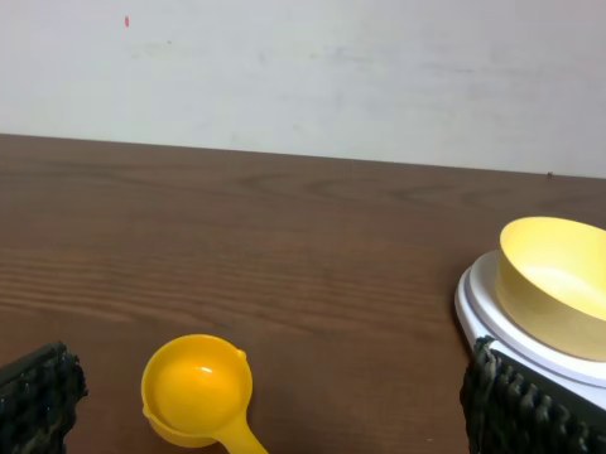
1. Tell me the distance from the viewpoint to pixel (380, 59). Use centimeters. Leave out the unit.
54.5
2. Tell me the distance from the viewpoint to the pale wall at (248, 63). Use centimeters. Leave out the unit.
53.9
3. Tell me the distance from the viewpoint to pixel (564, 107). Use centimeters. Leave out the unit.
59.2
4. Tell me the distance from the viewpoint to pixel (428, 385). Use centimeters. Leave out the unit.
29.3
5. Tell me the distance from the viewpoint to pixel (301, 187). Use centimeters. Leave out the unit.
52.5
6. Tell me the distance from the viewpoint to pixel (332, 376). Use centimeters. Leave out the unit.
28.8
